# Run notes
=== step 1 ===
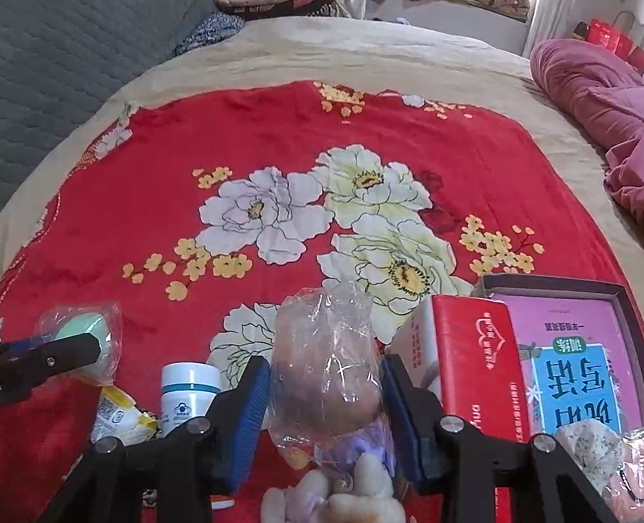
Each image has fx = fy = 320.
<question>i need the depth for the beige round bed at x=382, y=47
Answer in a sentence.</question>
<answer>The camera is 91.1 cm from the beige round bed at x=382, y=47.</answer>
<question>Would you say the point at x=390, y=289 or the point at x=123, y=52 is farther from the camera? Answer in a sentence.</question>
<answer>The point at x=123, y=52 sits farther back.</answer>
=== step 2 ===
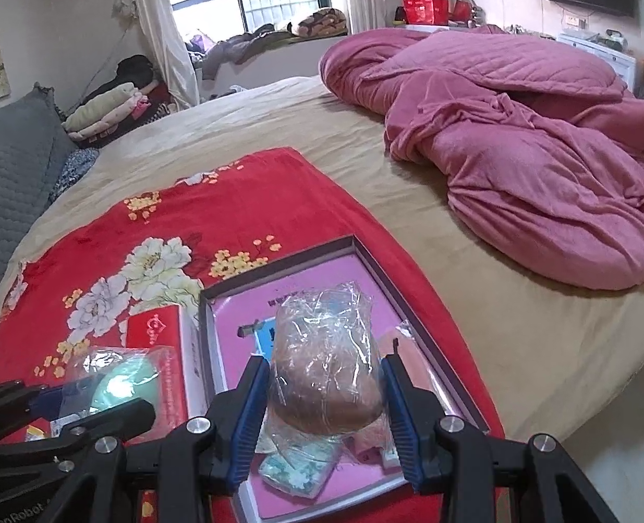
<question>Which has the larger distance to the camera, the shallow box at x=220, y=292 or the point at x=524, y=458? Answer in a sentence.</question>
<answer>The shallow box at x=220, y=292 is the farther one.</answer>
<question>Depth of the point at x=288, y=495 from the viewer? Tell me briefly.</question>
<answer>22.6 cm or so.</answer>
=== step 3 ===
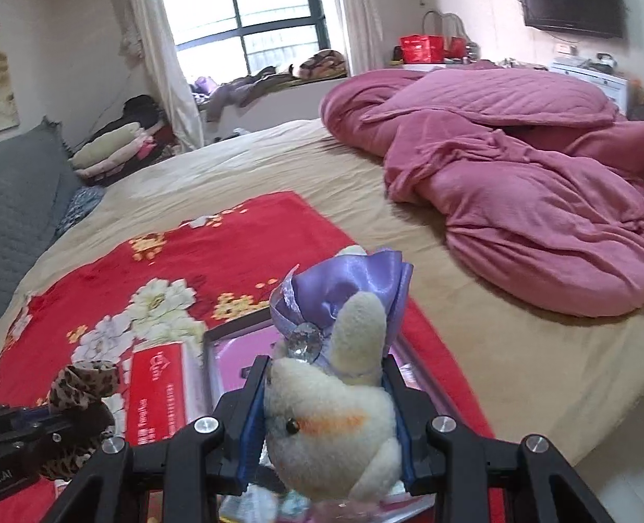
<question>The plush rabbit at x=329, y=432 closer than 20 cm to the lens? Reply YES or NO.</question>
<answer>YES</answer>
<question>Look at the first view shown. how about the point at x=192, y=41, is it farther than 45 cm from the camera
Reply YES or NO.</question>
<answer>YES</answer>
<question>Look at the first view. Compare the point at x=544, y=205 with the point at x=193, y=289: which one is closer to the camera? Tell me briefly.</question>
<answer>the point at x=193, y=289</answer>
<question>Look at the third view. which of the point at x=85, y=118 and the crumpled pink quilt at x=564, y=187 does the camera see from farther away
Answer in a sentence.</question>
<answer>The more distant is the point at x=85, y=118.</answer>
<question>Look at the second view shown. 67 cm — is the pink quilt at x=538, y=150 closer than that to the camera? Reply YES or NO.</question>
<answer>YES</answer>
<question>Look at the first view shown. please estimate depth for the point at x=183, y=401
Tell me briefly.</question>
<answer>Depth: 19.1 cm.</answer>
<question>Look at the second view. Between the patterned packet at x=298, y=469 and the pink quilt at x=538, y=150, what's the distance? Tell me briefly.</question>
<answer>Roughly 48.6 cm.</answer>
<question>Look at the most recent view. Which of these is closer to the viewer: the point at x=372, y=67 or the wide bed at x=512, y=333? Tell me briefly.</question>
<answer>Should be the wide bed at x=512, y=333.</answer>
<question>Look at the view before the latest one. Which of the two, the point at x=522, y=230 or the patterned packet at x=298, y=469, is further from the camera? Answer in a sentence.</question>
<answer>The farther one is the point at x=522, y=230.</answer>
